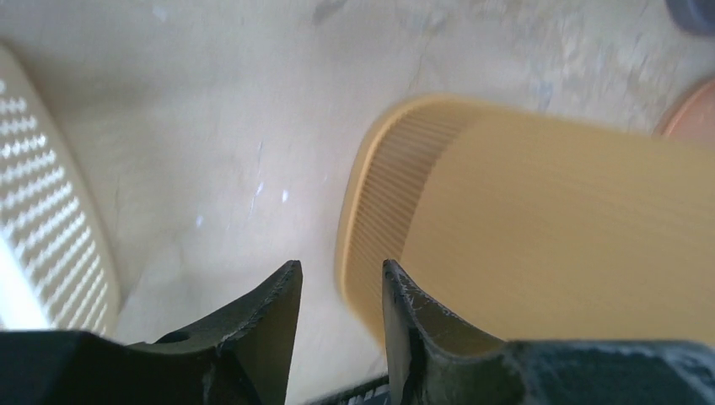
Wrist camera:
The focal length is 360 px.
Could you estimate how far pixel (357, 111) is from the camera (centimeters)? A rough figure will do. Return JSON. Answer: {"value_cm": 31}
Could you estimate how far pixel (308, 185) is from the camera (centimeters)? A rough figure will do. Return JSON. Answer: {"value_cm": 32}
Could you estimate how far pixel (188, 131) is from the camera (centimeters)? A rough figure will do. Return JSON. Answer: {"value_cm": 27}
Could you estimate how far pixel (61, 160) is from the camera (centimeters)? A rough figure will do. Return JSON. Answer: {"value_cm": 23}
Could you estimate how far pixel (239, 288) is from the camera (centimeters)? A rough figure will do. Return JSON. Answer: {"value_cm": 32}
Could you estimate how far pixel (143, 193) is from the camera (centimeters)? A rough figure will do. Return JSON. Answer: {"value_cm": 27}
